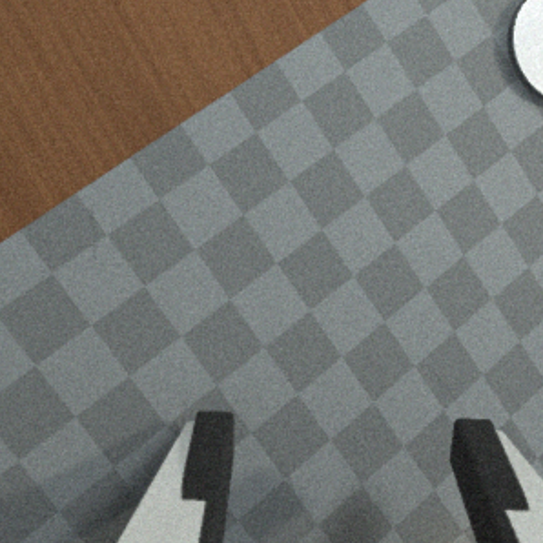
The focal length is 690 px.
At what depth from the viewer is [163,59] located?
11.4cm

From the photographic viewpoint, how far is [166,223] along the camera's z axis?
4.52 inches

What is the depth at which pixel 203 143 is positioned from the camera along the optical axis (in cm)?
11.6

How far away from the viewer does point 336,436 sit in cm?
12.4

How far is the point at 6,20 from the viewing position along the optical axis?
0.107 meters

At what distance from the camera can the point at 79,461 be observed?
0.112m

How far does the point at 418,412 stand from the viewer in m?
0.129

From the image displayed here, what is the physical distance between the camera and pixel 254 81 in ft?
0.390

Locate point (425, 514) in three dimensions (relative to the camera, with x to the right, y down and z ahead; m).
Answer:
(0.029, 0.045, 0.130)

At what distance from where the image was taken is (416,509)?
129mm
